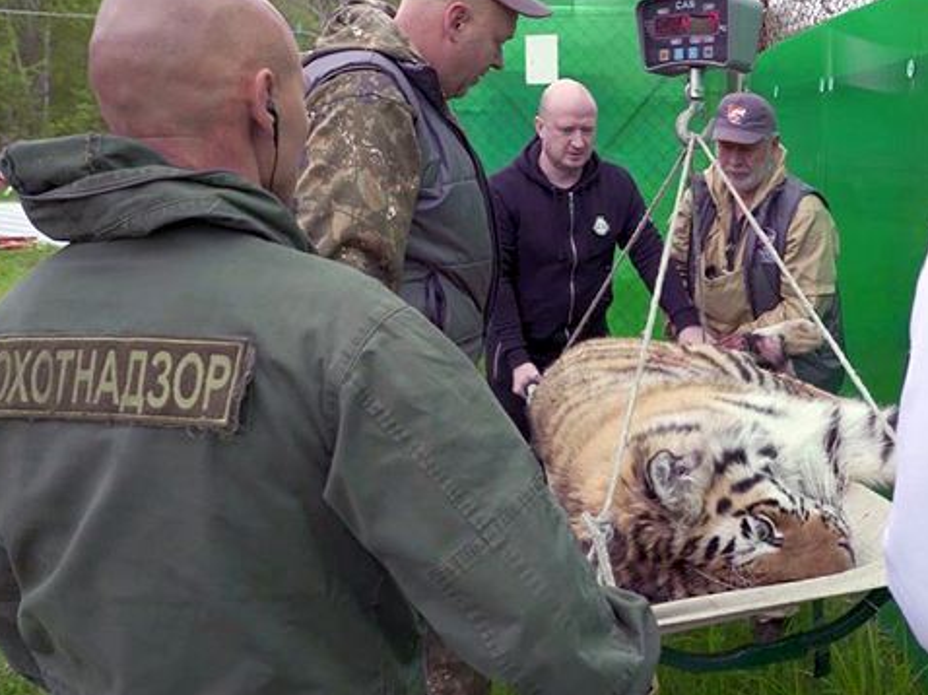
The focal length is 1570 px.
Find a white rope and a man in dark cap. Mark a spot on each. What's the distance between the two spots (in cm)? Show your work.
White rope: at (604, 517), depth ≈ 280.0 cm
Man in dark cap: at (410, 132), depth ≈ 277.4 cm
Offset in the image plane ≈ 76.6 cm
Depth offset = 280.0 - 277.4 = 2.6 cm
Distance = √(offset in the image plane² + depth offset²) = √(76.6² + 2.6²) = 76.6 cm
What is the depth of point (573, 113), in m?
4.208
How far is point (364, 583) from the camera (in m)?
1.940
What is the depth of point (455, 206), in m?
2.882
